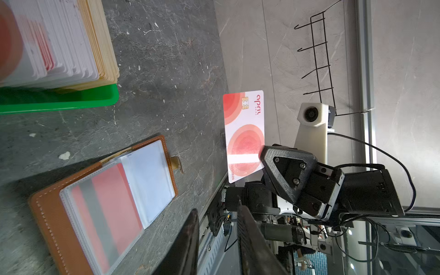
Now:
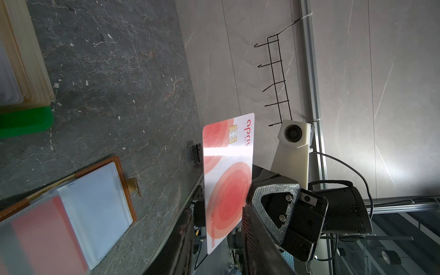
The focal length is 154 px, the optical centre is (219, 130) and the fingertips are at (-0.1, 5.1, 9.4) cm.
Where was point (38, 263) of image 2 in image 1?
[109, 215]
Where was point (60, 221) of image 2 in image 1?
[123, 184]
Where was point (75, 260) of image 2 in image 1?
[133, 218]
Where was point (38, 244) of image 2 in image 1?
[109, 199]
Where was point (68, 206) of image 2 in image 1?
[128, 173]
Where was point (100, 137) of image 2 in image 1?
[149, 117]
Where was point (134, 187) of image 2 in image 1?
[176, 164]
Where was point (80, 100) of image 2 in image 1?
[134, 83]
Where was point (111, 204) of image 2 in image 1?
[158, 177]
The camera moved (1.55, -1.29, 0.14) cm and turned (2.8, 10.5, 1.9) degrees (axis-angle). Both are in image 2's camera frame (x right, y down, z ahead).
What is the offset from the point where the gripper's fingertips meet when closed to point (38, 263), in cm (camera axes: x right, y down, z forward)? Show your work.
Same point in image 1: (109, 215)
Lens distortion: small
Corrected for the turn = (109, 215) rotated by (-2.8, -10.5, -1.9) degrees = (58, 246)
Shift in x = 58 - 38 = 20 px
Pixels from centre = 58 - 219 = -161 px
Depth = (focal length · move right - pixels from centre · move ahead) / shift = (154 · 1.55 - (-161) · 0.14) / 20 = (238.7 - (-22.54)) / 20 = 261.24 / 20 = 13.1 cm
Right of the camera ≈ -15.4 cm
Down from the camera ≈ 10.6 cm
From the fingertips = (right, down, depth) - fingertips = (-15.4, 10.6, 13.1) - (-0.1, 5.1, 9.4) = (-15.3, 5.5, 3.7) cm
Is that point where the fingertips would close? no
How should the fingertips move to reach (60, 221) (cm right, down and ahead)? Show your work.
Same point in image 1: (123, 184)
Lens distortion: small
Corrected for the turn = (123, 184) rotated by (-2.8, -10.5, -1.9) degrees = (78, 206)
Shift in x = 78 - 60 = 18 px
Pixels from centre = 78 - 219 = -141 px
Depth = (focal length · move right - pixels from centre · move ahead) / shift = (154 · 1.55 - (-141) · 0.14) / 18 = (238.7 - (-19.74)) / 18 = 258.44 / 18 = 14.4 cm
Right of the camera ≈ -14.9 cm
Down from the camera ≈ 8.0 cm
From the fingertips = (right, down, depth) - fingertips = (-14.9, 8.0, 14.4) - (-0.1, 5.1, 9.4) = (-14.8, 2.9, 5.0) cm
Is that point where the fingertips would close? no
